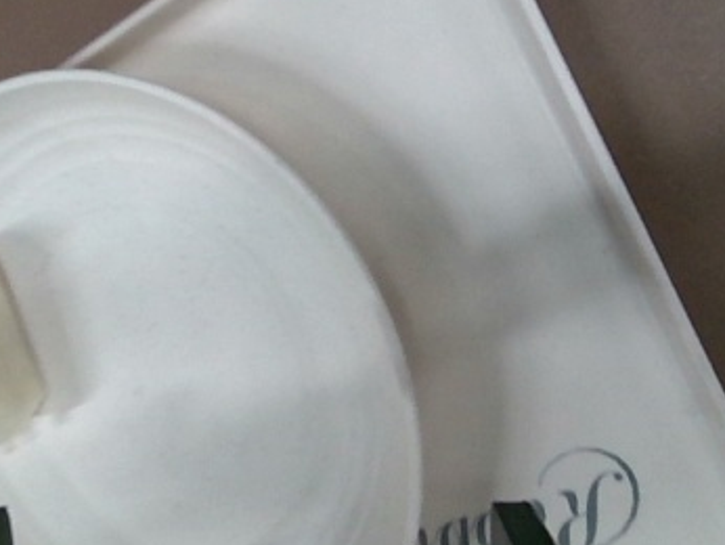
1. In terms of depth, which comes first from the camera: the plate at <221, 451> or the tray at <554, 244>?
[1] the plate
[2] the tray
2
